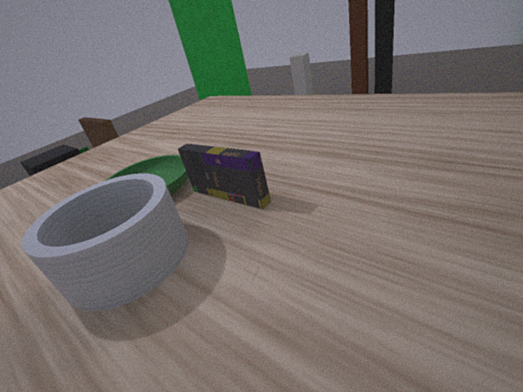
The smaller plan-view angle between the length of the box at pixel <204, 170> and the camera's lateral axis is 36 degrees.
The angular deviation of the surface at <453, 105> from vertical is 90 degrees.
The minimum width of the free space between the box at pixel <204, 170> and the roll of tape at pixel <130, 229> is 43 millimetres.
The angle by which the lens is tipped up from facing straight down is 58 degrees.
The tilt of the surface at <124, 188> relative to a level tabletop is 90 degrees.
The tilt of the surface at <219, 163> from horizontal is 90 degrees.
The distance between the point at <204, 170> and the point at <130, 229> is 103 millimetres.
